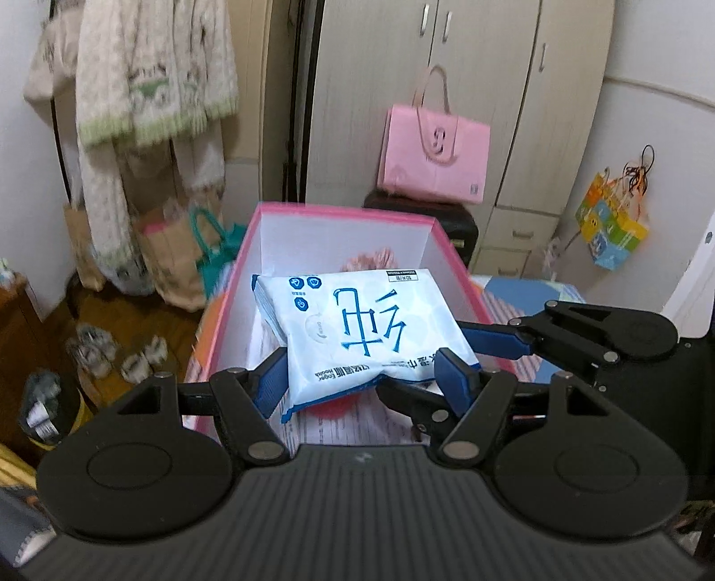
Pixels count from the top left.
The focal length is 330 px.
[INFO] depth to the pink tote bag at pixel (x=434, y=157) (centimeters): 91.0
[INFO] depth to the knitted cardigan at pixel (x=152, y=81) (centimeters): 55.8
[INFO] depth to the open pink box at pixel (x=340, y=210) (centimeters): 35.8
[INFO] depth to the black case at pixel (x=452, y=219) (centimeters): 95.5
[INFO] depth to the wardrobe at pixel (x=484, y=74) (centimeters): 86.0
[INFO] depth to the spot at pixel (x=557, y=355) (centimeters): 14.3
